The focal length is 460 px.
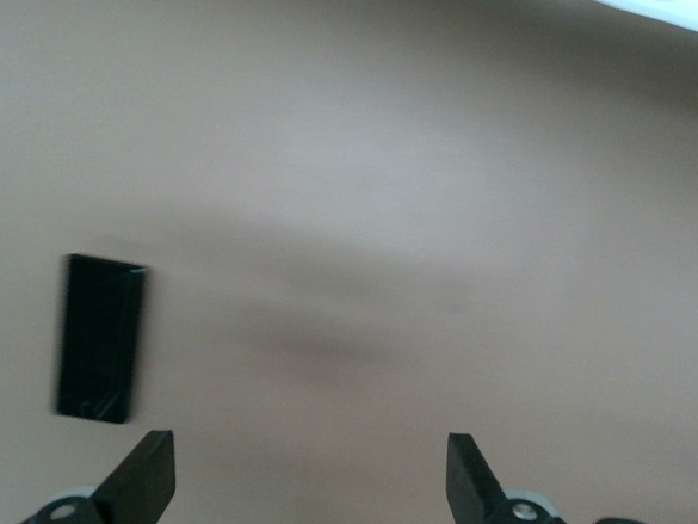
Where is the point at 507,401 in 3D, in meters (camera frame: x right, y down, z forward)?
(0.152, 0.134, 0.443)

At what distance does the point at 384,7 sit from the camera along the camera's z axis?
0.397 m

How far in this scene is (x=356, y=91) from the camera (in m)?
0.405

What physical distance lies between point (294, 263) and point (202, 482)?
0.239 metres

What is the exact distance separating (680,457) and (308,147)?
0.467 metres

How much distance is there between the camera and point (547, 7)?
398mm

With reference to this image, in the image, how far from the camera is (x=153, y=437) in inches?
5.53

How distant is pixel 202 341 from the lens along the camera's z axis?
1.423 ft

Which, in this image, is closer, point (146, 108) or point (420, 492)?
point (146, 108)

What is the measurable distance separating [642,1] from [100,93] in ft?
1.559

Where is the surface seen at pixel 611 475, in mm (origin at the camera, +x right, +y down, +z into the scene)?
(259, 211, 454)

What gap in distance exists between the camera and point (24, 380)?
43.7cm

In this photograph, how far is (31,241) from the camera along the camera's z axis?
16.55 inches

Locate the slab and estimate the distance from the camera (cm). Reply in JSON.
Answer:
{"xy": [99, 338], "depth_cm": 42.3}

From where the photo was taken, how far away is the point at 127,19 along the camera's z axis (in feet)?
1.300

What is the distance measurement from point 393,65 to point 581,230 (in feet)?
0.740

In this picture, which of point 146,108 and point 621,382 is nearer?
point 146,108
